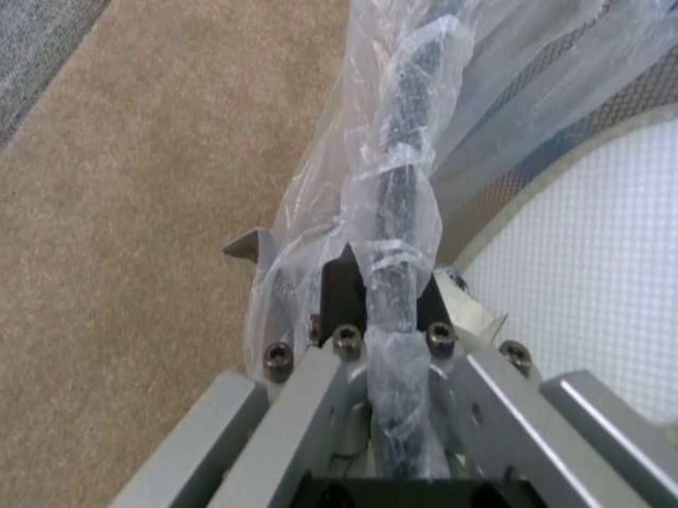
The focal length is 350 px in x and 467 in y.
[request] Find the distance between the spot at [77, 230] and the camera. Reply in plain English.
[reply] Estimated at 34.6 centimetres.
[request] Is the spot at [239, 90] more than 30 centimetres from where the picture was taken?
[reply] yes
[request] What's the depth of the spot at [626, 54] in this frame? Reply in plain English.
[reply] Around 15.2 centimetres.
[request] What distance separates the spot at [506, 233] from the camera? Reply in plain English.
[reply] I'd estimate 19.8 centimetres.
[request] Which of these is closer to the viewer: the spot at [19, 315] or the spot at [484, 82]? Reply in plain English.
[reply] I'd say the spot at [484, 82].
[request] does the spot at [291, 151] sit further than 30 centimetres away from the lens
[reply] yes
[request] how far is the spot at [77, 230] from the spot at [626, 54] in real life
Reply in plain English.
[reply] It's about 44.1 centimetres.
